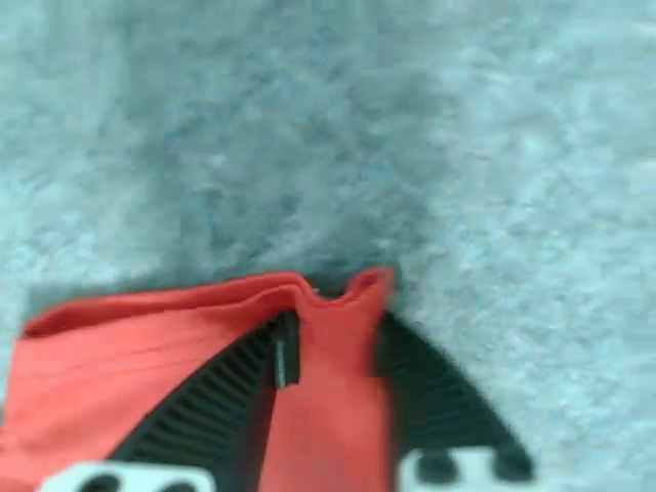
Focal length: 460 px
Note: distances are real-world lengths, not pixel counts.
d(point 56,309, point 38,312): 0.8 cm
less depth (point 177,431 vs point 38,312): Point 177,431
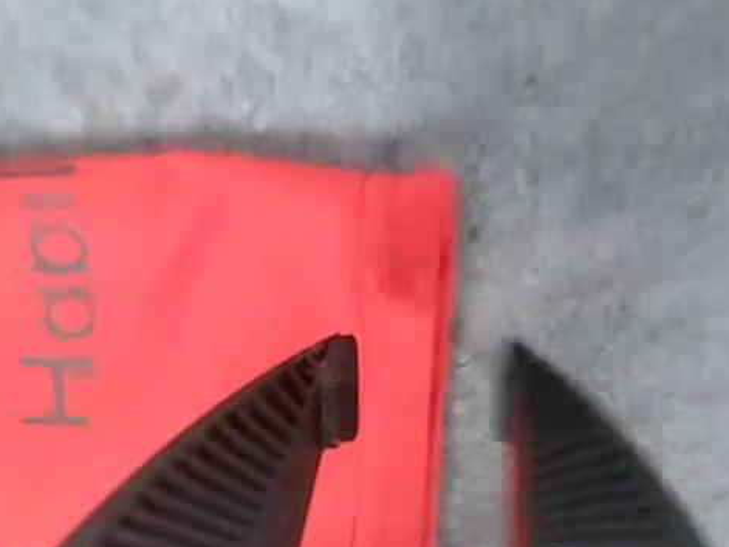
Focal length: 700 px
d(point 81,414, point 585,189): 13.3 cm
less depth (point 494,521 vs point 154,169): Point 154,169
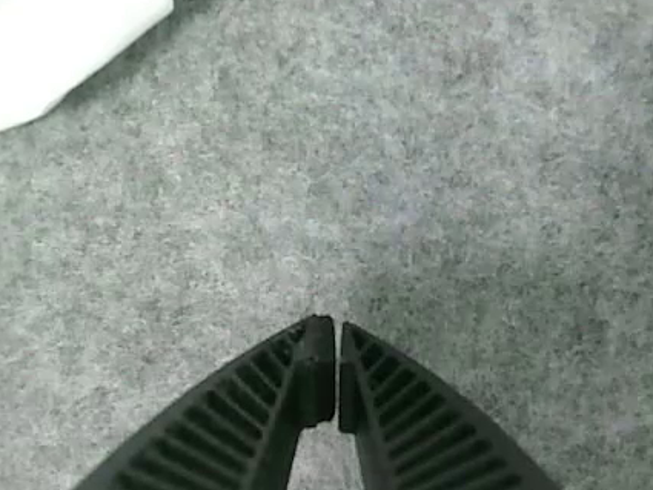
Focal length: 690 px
d(point 203,20, point 59,413): 8.8 cm
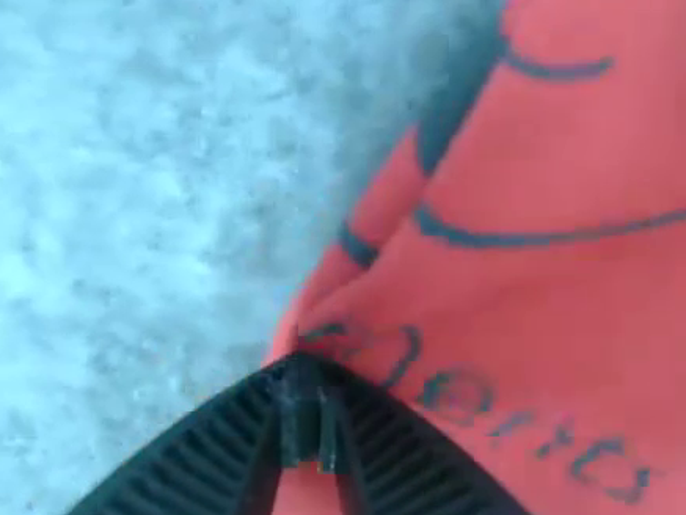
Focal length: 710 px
d(point 187,498, point 234,474): 0.7 cm
